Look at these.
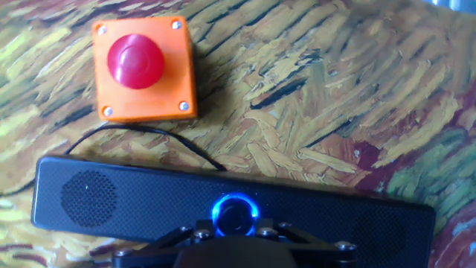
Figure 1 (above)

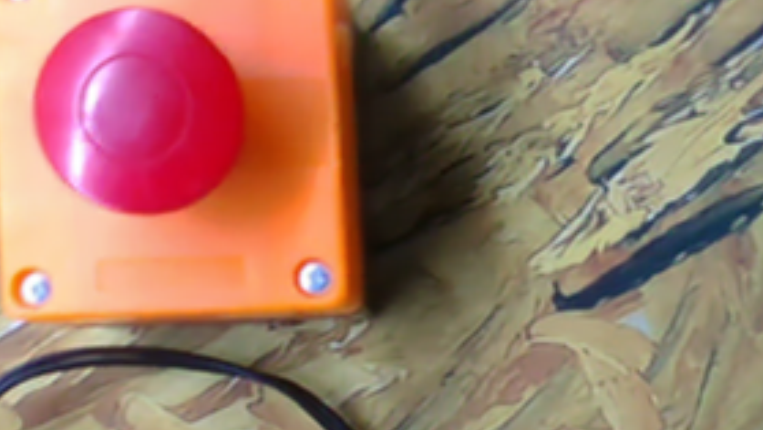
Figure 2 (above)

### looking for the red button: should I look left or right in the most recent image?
left

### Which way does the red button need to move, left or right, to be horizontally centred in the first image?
right

